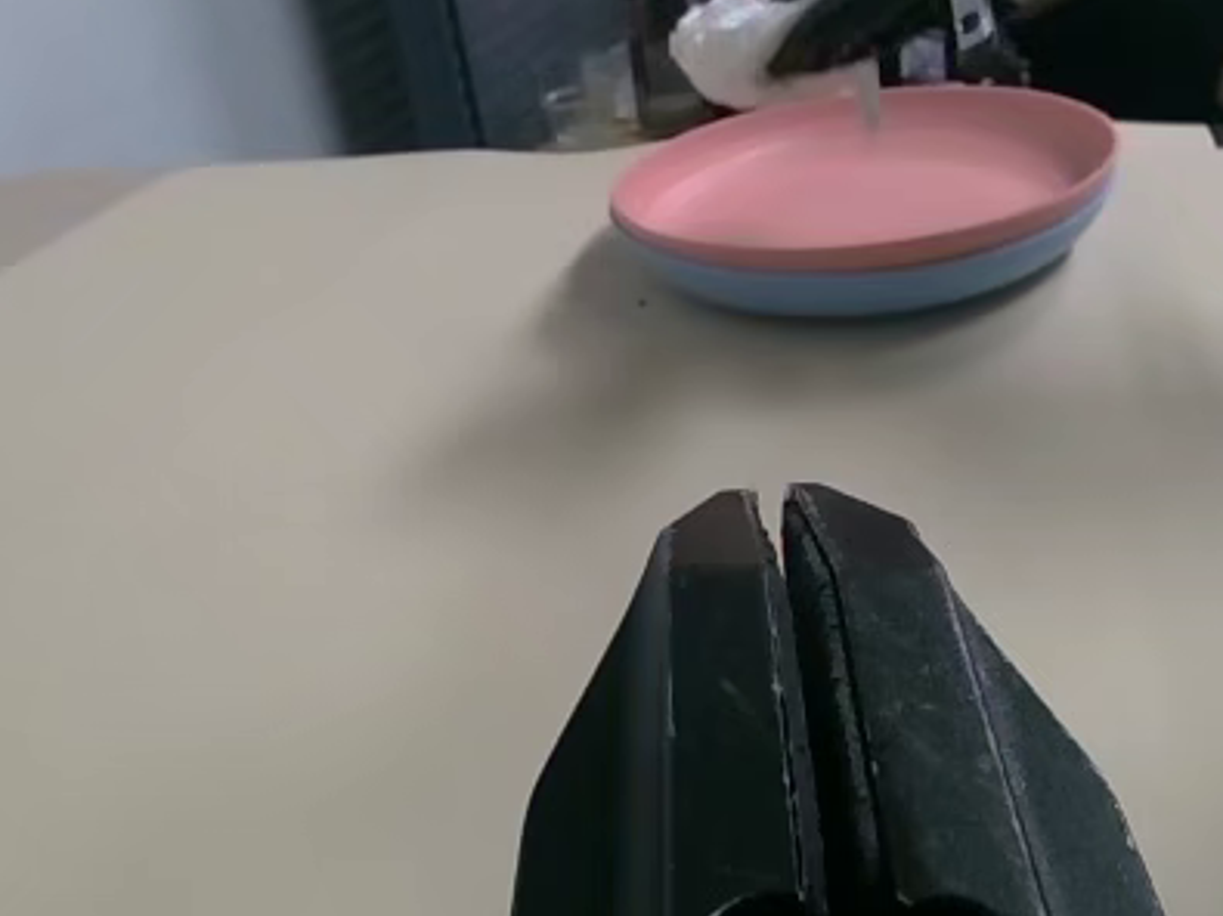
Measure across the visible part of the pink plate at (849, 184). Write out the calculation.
True span: about 19.4 cm
Edges: (615, 215), (1113, 150)
Apparent span = sqrt((1113 - 615)^2 + (215 - 150)^2) = 502 px
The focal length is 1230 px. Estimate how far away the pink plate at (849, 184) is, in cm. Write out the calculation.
Distance = focal length * true span / apparent span = 1230 * 19.4 / 502 = 47.5 cm
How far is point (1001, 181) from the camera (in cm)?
50.1
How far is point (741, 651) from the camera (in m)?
0.072
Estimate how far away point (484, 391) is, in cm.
41.7
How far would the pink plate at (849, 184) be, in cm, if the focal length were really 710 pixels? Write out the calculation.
Distance = focal length * true span / apparent span = 710 * 19.4 / 502 = 27.4 cm
